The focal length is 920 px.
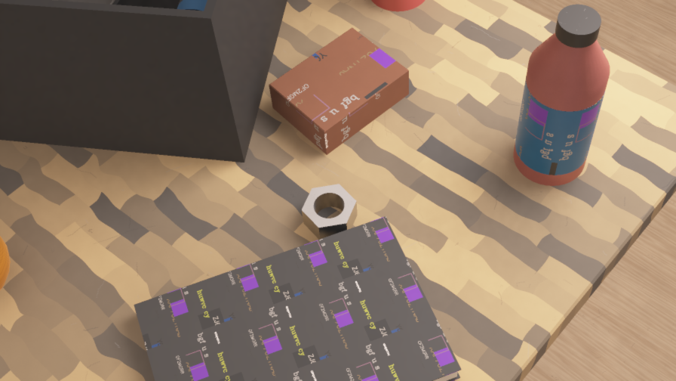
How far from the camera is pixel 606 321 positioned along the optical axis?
1566 mm

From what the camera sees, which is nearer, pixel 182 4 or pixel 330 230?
pixel 330 230

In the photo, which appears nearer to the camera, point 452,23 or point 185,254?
point 185,254

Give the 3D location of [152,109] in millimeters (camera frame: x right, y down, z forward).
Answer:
(-150, -66, 744)

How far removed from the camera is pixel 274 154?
78.9 cm

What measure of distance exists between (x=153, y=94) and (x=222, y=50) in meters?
0.079

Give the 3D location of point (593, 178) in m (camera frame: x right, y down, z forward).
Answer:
(0.211, -0.010, 0.756)

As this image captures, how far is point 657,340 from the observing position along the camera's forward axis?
1541 millimetres

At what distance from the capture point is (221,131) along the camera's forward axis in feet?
2.473

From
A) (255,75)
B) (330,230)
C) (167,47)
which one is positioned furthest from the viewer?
(255,75)

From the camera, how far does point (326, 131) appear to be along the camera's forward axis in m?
0.761

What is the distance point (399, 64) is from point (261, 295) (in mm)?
242

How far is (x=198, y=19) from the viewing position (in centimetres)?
64.9

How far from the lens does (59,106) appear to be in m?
0.761

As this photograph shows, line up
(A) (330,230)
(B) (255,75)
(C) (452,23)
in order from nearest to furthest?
(A) (330,230) → (B) (255,75) → (C) (452,23)

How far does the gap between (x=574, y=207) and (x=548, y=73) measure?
0.131 metres

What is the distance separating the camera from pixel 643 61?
6.228 feet

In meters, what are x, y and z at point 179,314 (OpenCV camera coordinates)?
(-0.119, 0.093, 0.688)

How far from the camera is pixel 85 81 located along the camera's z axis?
2.387ft

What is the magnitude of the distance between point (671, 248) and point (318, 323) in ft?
3.748

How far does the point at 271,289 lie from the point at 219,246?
2.70 inches
